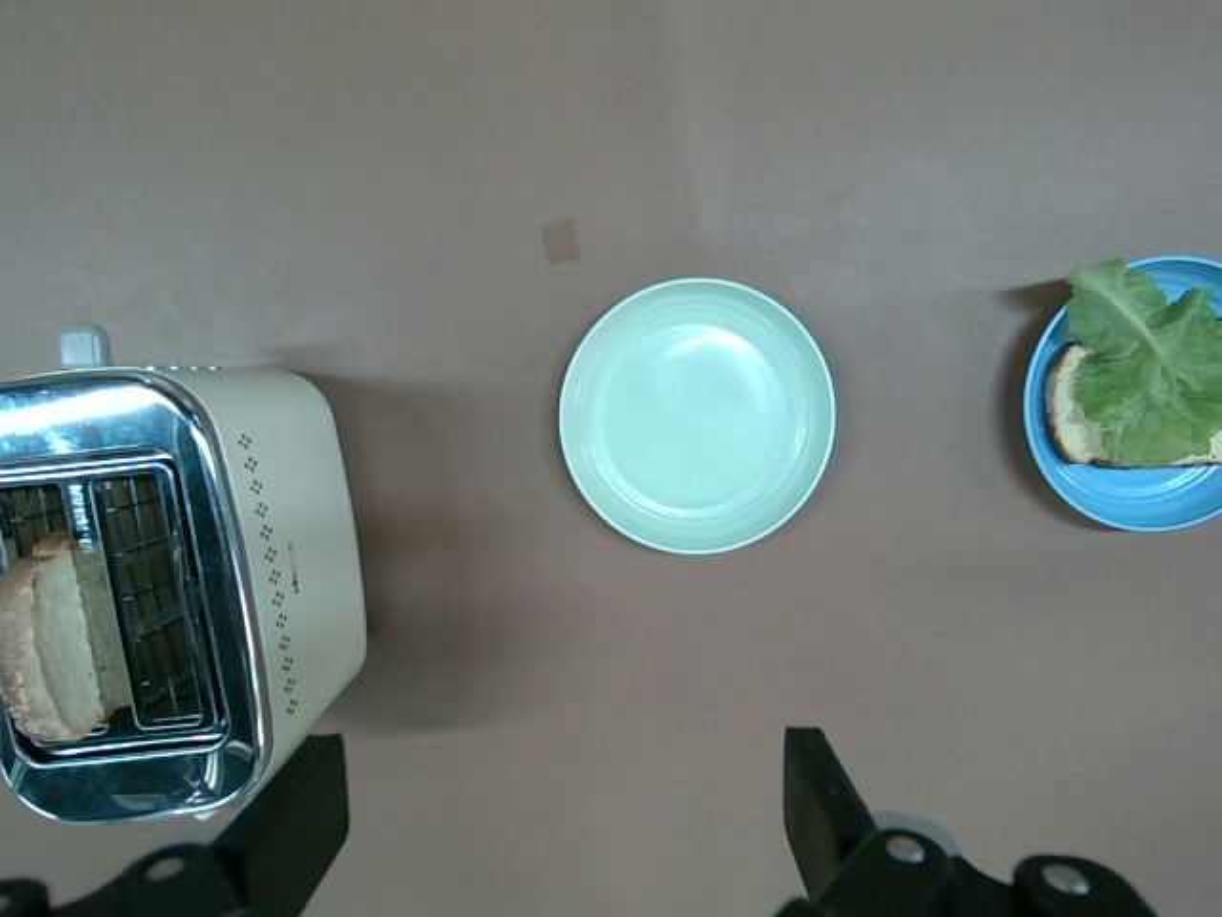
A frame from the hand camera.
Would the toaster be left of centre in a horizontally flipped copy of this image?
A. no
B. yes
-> A. no
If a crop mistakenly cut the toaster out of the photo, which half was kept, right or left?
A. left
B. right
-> B. right
